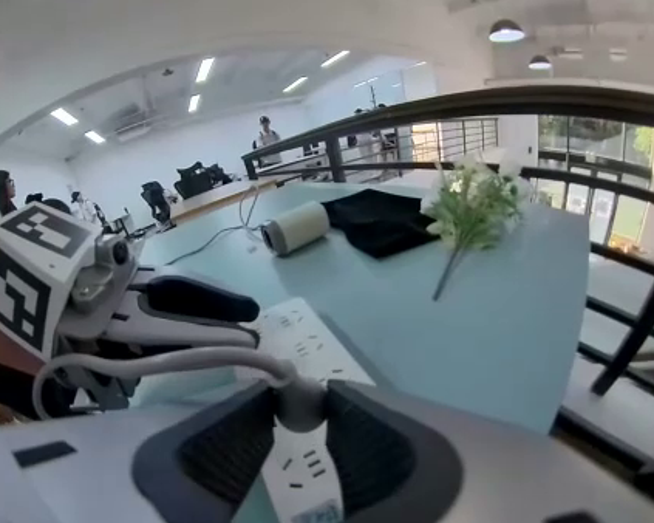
Question: Is the separation between the spot at pixel (x=452, y=64) and the camera under 6.8 m? Yes or no?
Answer: Yes

Question: What's the distance to the white plug at (x=299, y=404) from the camera position?
Answer: 0.10 m

Question: Tell me the distance from the viewpoint to the spot at pixel (x=473, y=398).
Answer: 0.15 m

Question: camera to the spot at pixel (x=396, y=352) distance pls
Answer: 0.20 m

